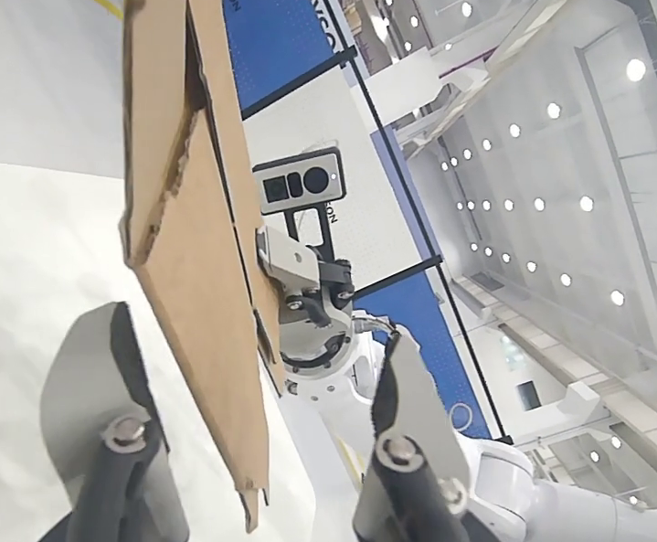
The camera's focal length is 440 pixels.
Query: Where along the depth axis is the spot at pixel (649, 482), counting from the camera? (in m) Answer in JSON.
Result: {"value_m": 5.14}
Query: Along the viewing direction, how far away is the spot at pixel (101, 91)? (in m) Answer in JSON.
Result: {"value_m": 2.04}
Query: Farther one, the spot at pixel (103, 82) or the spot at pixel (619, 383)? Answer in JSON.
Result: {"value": "spot at pixel (619, 383)"}
